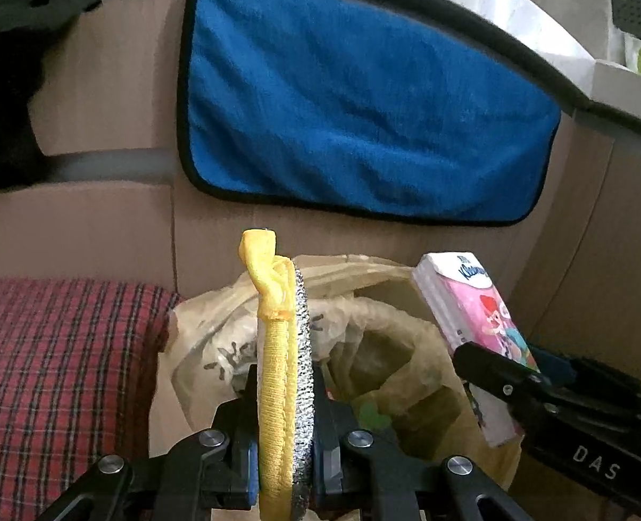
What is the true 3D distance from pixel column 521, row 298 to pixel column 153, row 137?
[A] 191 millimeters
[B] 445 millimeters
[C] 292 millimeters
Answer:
[B]
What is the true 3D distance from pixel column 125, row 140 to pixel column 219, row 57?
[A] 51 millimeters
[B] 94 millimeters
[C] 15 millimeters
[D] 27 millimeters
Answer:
[B]
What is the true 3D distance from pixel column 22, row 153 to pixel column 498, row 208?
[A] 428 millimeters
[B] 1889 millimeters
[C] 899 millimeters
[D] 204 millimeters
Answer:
[A]
